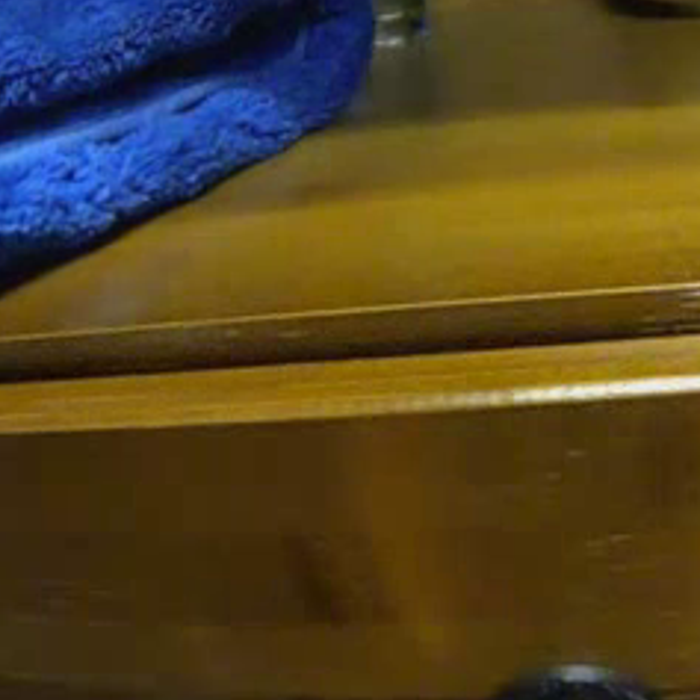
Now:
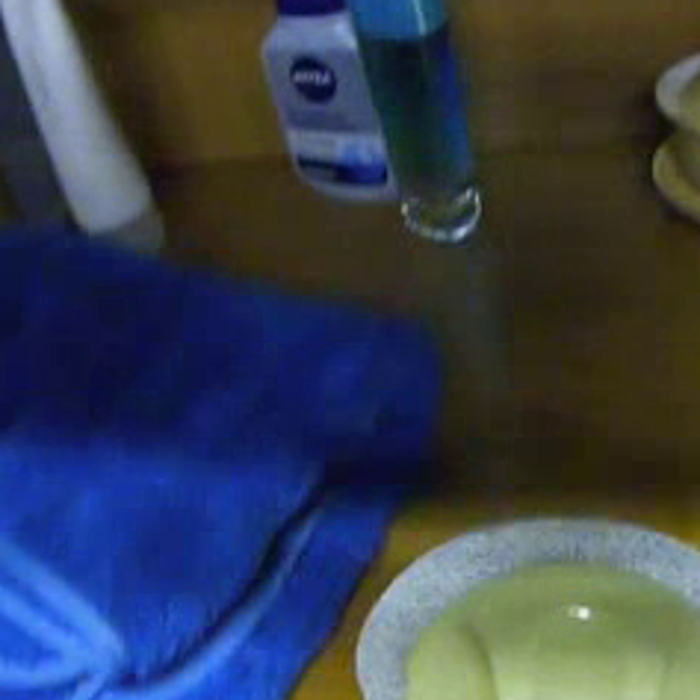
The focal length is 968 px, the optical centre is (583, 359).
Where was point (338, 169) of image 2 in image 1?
hidden
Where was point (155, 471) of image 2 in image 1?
out of view
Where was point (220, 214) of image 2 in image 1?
hidden
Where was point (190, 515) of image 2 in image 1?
[73, 3]
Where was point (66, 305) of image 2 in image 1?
out of view
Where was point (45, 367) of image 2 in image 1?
out of view
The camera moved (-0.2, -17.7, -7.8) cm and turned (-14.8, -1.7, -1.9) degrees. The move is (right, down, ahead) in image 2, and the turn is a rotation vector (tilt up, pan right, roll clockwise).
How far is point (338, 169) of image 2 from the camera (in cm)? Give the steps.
In image 1: hidden, so can't triangulate
Estimated depth ~ 41.3 cm
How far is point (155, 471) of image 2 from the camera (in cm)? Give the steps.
In image 1: out of view, so can't triangulate
Estimated depth ~ 23.0 cm
